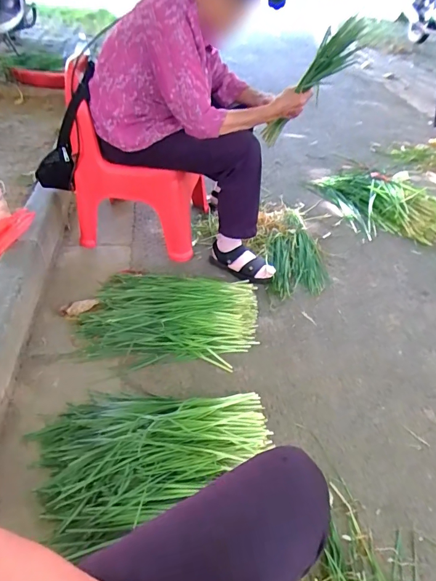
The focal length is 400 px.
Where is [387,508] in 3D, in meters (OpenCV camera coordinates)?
(0.339, 0.438, 0.795)

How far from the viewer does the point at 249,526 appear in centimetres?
37.9

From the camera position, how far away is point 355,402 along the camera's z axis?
0.98 m

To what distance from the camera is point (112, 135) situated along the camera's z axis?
116.2 centimetres

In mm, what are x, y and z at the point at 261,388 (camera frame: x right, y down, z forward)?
(108, 243, 988)

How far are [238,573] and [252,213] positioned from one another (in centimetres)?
94.8

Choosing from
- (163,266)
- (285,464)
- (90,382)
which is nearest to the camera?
(285,464)

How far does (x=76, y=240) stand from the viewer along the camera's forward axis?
147.1 centimetres

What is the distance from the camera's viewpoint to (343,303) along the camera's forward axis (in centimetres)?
123.8

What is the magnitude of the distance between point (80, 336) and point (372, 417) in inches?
30.45

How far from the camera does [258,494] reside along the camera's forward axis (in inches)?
15.83

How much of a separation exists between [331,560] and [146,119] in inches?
44.45

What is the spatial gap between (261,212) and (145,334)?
0.77 m

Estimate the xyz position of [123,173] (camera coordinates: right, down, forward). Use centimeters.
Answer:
(-30.2, -37.5, 126.7)

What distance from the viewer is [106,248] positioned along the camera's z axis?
4.703 feet

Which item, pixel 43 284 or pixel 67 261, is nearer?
pixel 43 284

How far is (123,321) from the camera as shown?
106.2 centimetres

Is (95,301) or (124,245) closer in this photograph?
(95,301)

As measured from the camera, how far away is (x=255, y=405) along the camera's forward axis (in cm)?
83.6

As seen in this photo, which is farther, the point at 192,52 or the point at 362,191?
the point at 362,191

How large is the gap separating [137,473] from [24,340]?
0.55 metres

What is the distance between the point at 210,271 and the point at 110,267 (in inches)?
13.17

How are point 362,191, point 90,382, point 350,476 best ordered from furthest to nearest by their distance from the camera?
point 362,191
point 90,382
point 350,476
